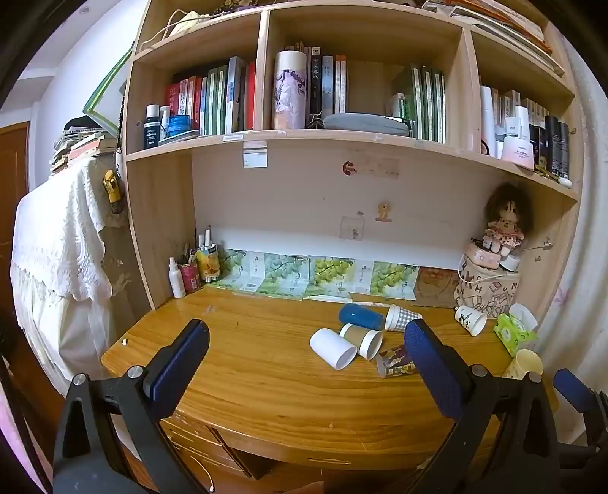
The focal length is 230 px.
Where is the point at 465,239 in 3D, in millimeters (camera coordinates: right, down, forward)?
(518, -48, 620)

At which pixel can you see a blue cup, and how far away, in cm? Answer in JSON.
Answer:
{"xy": [361, 315], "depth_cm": 53.4}

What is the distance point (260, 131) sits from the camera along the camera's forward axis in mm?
353

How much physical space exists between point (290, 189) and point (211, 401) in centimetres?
59.0

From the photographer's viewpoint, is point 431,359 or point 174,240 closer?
point 431,359

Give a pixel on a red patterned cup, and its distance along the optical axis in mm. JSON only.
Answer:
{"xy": [393, 363], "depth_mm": 393}

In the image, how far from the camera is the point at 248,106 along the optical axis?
465mm

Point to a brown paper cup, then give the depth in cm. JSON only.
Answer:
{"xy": [362, 339], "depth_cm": 45.6}

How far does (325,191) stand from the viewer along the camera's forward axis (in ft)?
2.18

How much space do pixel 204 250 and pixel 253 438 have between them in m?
0.57

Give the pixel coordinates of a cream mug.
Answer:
[526,364]

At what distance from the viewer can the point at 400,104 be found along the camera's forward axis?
43.5 centimetres

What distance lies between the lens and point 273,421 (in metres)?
0.33

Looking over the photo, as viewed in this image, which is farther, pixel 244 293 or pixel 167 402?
pixel 244 293

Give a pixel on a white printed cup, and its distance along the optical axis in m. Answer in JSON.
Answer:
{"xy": [471, 319], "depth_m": 0.492}

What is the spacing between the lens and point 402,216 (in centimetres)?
64.3

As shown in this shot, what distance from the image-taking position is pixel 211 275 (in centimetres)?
75.2

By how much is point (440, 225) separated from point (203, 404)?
0.77 metres

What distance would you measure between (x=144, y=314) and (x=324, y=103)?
791 millimetres

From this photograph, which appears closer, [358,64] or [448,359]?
[448,359]

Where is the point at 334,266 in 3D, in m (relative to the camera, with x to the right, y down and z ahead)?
(0.098, 0.041, 0.745)

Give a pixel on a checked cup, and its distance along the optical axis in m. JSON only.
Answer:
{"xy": [401, 317], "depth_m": 0.522}

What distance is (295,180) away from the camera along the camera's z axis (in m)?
0.67
